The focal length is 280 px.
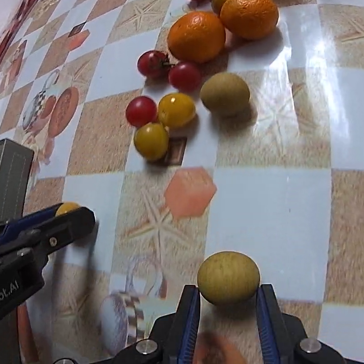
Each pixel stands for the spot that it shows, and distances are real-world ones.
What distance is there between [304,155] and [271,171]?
0.064 feet

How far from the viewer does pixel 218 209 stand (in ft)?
0.478

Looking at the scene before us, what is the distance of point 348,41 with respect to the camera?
0.137 m

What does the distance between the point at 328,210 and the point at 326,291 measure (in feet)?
0.129

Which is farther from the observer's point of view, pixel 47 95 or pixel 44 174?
pixel 47 95

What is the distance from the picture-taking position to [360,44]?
134 millimetres

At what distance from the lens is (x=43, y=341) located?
7.30 inches

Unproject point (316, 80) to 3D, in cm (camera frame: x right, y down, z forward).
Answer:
(7.5, -6.2, 14.0)

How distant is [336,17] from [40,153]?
268 millimetres

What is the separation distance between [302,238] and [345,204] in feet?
0.090

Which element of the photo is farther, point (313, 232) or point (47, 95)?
point (47, 95)

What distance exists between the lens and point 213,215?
146mm

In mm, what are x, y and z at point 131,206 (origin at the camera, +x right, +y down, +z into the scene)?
(-32, 15, 172)

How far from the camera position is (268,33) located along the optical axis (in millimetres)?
164

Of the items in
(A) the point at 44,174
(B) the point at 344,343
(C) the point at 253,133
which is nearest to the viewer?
(B) the point at 344,343

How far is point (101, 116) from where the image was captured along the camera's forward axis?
211mm

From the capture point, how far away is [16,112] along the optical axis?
301mm
